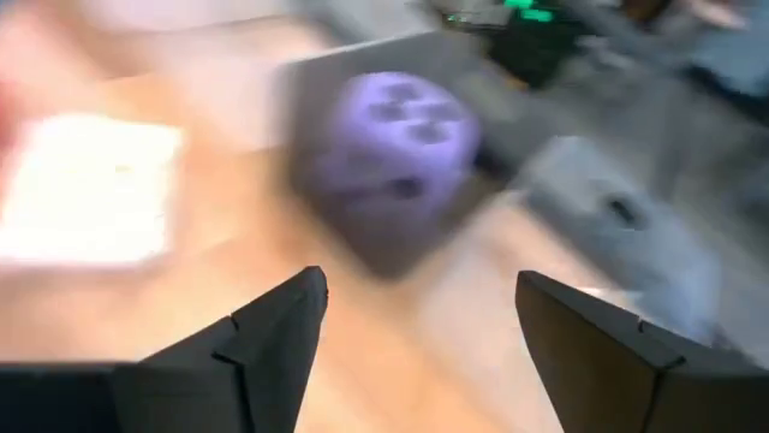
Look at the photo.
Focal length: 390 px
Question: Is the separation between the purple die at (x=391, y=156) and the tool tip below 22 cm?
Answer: Yes

